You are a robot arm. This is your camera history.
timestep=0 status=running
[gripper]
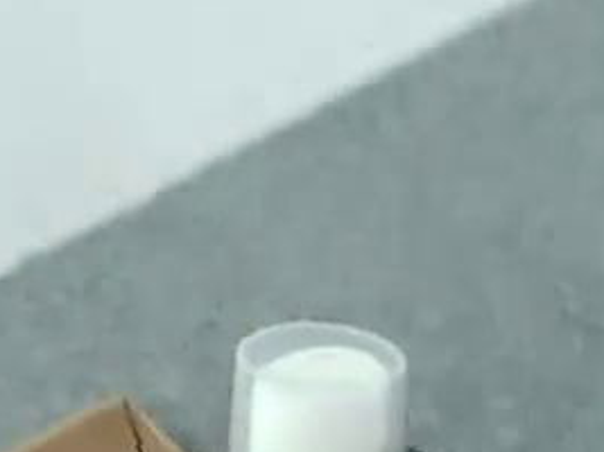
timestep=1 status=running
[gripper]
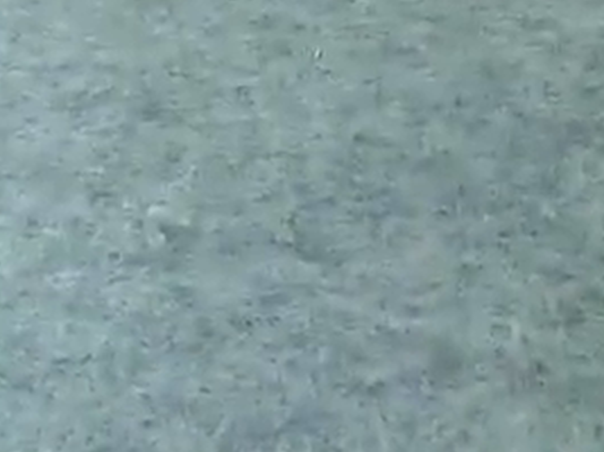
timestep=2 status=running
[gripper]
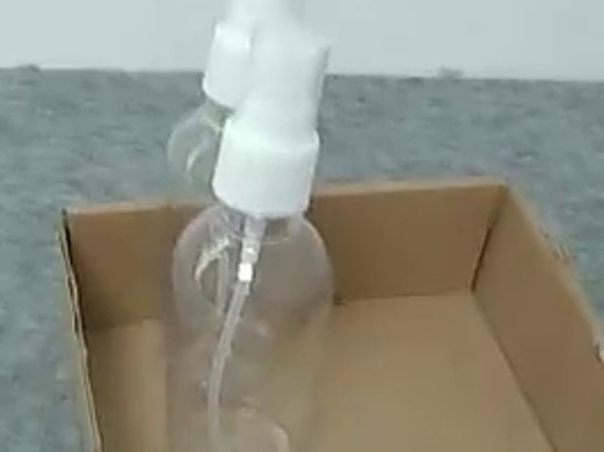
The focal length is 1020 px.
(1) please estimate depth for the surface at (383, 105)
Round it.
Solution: about 21 inches
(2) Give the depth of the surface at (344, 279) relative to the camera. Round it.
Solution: about 16 inches
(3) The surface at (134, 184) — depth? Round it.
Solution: about 18 inches
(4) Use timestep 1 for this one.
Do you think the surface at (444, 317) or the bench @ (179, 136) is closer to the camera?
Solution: the surface at (444, 317)
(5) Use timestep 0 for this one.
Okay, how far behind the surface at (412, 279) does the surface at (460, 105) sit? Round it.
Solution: about 3 inches
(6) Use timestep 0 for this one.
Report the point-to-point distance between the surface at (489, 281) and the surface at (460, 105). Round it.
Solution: about 5 inches
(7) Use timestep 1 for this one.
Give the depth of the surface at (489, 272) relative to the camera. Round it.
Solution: about 11 inches
